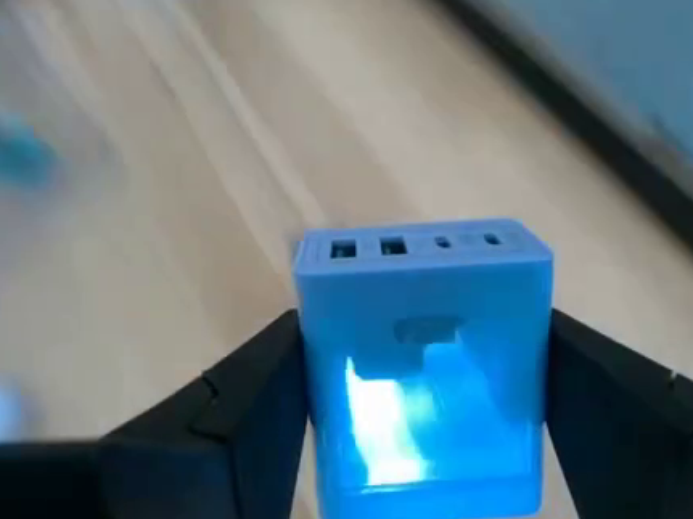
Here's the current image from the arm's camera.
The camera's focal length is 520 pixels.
The camera sees the small blue block near (420, 367) at a depth of 9.0 cm.
Depth comparison of point (457, 505) and point (12, 53): the farther is point (12, 53).
From the viewpoint of this photo, point (684, 58) is 32.2 cm away.
The segment joining the small blue block near (420, 367) and point (684, 58) has a length of 34.6 cm.
